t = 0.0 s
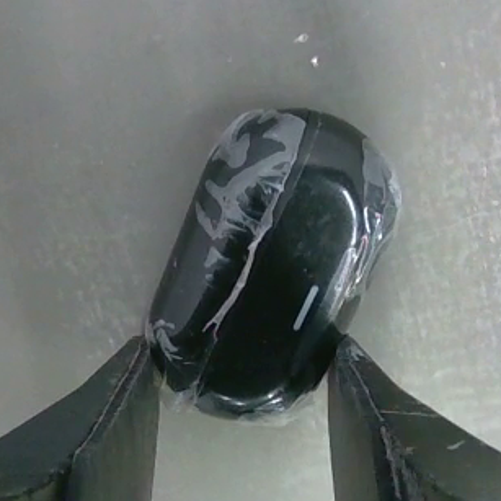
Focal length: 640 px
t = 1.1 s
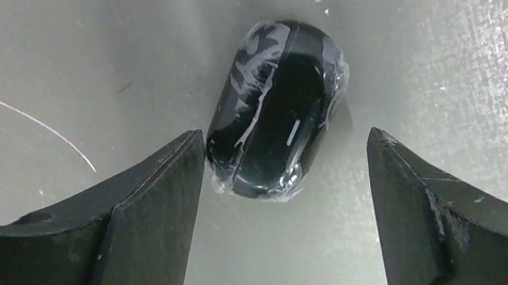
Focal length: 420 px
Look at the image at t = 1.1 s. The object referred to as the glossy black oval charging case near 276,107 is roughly 6.7 cm long.
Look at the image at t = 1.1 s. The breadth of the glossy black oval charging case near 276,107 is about 4.0 cm.
